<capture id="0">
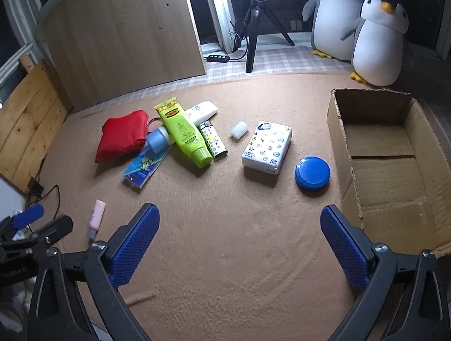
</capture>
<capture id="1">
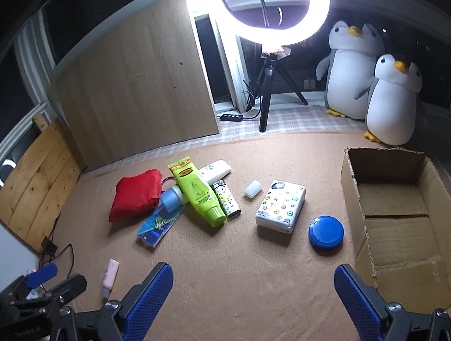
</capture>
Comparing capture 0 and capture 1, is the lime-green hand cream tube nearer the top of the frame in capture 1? no
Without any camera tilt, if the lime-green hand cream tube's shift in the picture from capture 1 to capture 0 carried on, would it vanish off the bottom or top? top
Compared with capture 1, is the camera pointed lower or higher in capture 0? lower
